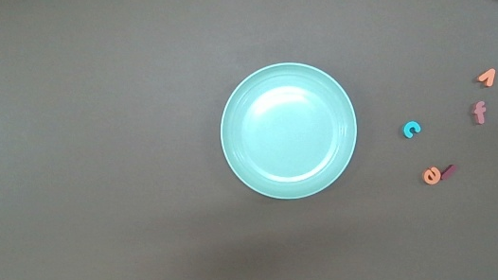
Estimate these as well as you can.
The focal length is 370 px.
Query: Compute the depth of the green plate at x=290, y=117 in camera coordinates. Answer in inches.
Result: 21.4
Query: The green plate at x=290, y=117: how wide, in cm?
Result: 19.6
